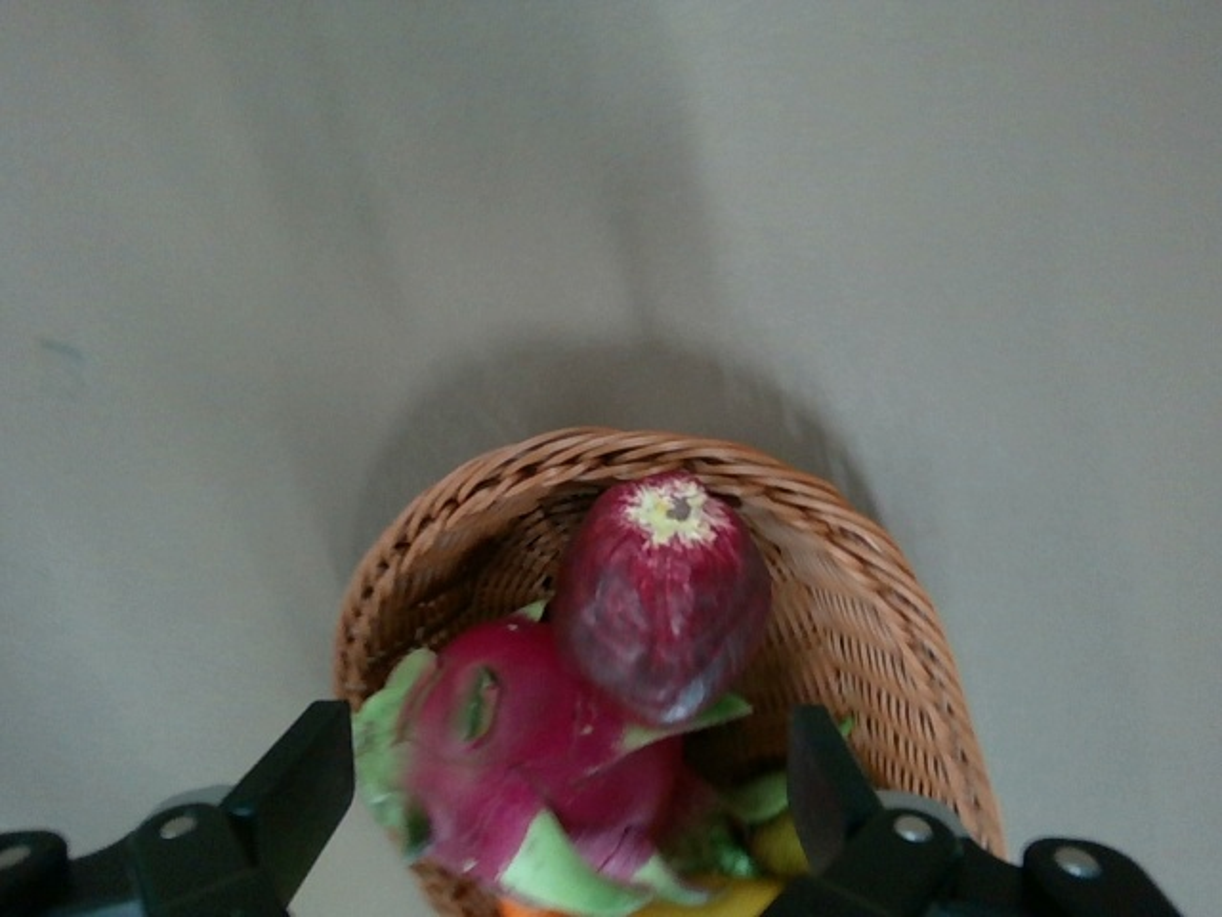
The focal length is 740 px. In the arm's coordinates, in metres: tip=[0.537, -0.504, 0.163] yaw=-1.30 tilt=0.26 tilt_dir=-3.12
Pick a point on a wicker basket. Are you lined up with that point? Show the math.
Wicker basket: pixel (854, 644)
Going straight down, the gripper lands at: (594, 613)
Offset right in the picture ≈ 0.095 m
Offset up in the picture ≈ -0.051 m
Picture right, in the arm's axes = (cos(yaw), sin(yaw)) = (cos(-1.30), sin(-1.30)) = (0.267, -0.964)
Picture up, in the arm's axes = (-sin(yaw), cos(yaw)) = (0.964, 0.267)
Move = offset right * picture right + offset up * picture up = 0.095 * (0.267, -0.964) + (-0.051) * (0.964, 0.267) = (-0.024, -0.105) m
Target = tip + move = (0.537, -0.504) + (-0.024, -0.105) = (0.513, -0.609) m
Distance to move = sqrt((-0.024)^2 + (-0.105)^2) = 0.108 m
Lined up (within 0.02 m)? 0.108 >= 0.02, so no
